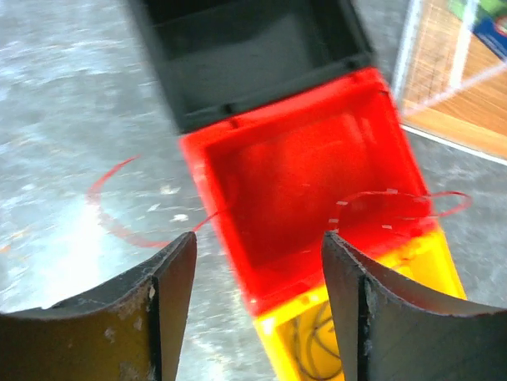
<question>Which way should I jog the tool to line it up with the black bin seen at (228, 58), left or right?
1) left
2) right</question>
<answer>1</answer>
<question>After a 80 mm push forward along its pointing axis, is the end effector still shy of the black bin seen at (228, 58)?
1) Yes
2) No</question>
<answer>1</answer>
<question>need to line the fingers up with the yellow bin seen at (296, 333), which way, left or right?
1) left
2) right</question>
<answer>2</answer>
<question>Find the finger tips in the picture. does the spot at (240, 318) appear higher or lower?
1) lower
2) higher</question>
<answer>1</answer>
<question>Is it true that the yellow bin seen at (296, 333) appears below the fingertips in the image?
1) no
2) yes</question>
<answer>2</answer>
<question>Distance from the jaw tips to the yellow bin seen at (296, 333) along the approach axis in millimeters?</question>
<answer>9 mm</answer>
